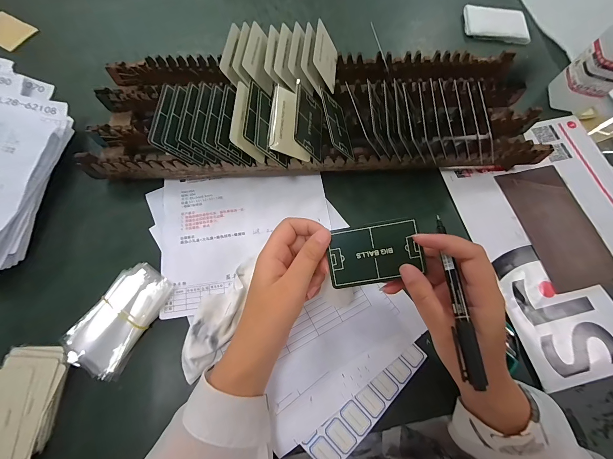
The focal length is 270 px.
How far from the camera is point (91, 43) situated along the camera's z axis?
1.491 ft

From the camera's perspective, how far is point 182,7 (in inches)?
19.49

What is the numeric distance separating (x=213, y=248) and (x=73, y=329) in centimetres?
16.9

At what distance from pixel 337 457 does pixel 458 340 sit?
0.177m

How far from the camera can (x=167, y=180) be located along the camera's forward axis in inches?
14.43

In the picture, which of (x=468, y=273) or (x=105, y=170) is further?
(x=105, y=170)

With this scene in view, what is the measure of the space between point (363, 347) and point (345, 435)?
0.280 ft

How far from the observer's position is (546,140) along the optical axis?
400 mm

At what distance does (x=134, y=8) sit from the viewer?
48.9 centimetres

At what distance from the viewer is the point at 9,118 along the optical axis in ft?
1.118

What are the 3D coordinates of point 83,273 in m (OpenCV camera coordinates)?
(-0.269, 0.053, 0.325)

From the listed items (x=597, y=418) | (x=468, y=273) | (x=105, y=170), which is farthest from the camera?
(x=597, y=418)

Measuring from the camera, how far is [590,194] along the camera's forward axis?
36.2 centimetres

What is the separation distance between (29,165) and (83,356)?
0.793ft

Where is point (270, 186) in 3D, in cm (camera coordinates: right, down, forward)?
(-4.9, -5.8, 36.6)

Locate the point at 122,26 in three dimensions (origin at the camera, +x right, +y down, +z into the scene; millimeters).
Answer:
(-324, -357, 474)

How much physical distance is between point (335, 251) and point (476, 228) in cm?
21.8

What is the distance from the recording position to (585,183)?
370 mm

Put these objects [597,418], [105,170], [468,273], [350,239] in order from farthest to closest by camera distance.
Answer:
[597,418] → [105,170] → [350,239] → [468,273]

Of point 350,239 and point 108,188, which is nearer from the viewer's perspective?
point 350,239

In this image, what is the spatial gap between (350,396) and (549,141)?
456 mm

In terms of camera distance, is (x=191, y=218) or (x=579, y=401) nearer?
(x=191, y=218)

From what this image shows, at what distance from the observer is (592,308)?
31.5cm
